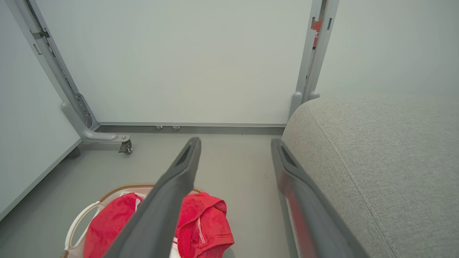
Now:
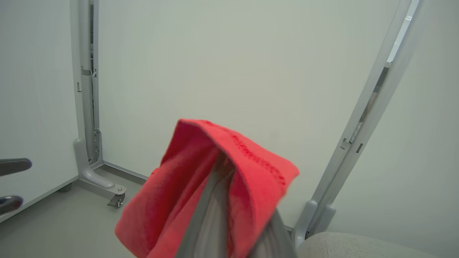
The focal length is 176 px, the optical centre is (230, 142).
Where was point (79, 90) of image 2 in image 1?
[39, 53]
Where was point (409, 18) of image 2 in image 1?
out of view
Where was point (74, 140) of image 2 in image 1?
[60, 104]
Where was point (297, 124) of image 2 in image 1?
[264, 16]
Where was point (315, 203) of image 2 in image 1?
[299, 94]
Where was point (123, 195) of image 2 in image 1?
[129, 141]
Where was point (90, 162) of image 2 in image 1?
[87, 126]
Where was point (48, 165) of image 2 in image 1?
[49, 134]
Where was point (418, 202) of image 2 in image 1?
[392, 65]
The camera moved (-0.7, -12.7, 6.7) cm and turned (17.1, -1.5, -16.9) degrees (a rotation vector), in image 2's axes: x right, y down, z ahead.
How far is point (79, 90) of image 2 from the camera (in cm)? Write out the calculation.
Match in image 1: (39, 53)
Lens distortion: too large to triangulate
Estimated depth ≈ 67.4 cm
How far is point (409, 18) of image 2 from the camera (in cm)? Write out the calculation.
Match in image 1: out of view, so can't triangulate
Estimated depth ≈ 45.9 cm
